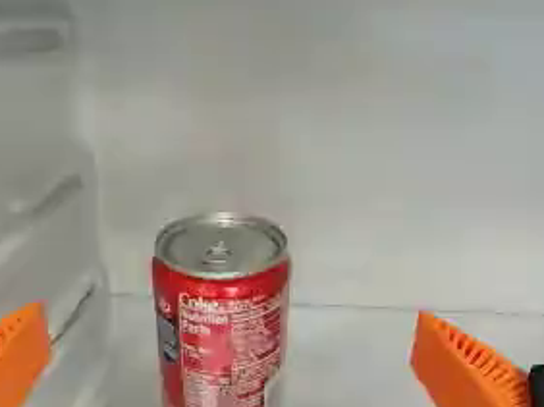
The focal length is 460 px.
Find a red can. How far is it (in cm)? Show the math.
Location: (220, 263)
Opposite edges: (159, 340), (284, 340)
Span in the image = 284 - 159 = 125 px
Actual span ≈ 5.1 cm
Depth = focal length · actual span / span in the image = 460 · 5.1 / 125 = 18.8 cm
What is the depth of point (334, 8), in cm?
27.4
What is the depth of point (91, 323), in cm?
33.6
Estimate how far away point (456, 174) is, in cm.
30.2
